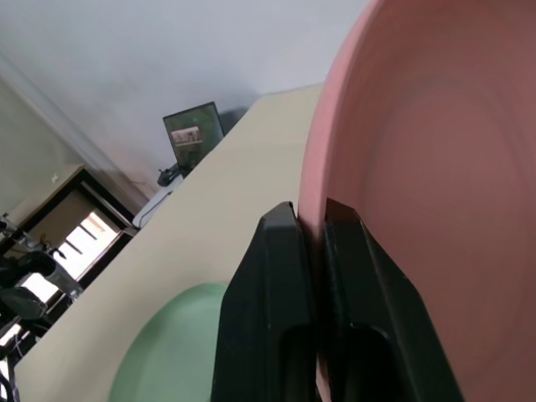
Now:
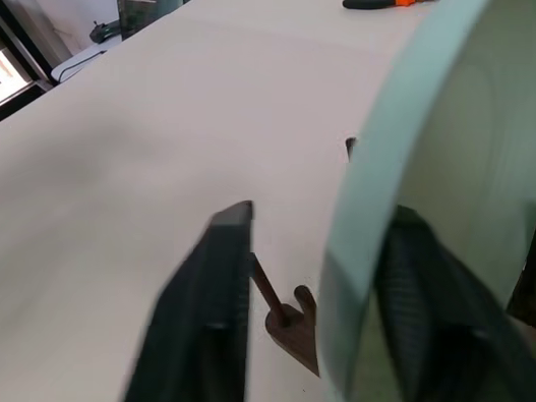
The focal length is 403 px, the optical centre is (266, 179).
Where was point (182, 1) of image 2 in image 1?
[222, 134]
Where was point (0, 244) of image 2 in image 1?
[107, 385]
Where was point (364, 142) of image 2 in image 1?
moved
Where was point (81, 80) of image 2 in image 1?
[153, 226]
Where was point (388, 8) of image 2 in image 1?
hidden
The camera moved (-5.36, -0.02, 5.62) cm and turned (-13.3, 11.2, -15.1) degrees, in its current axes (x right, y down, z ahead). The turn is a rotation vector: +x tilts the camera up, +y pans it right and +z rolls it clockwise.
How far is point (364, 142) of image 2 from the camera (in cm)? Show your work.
Match in image 1: it moved, so can't triangulate
Estimated depth ≈ 7.5 cm
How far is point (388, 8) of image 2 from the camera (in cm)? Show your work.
Match in image 1: hidden, so can't triangulate
Estimated depth ≈ 54.5 cm
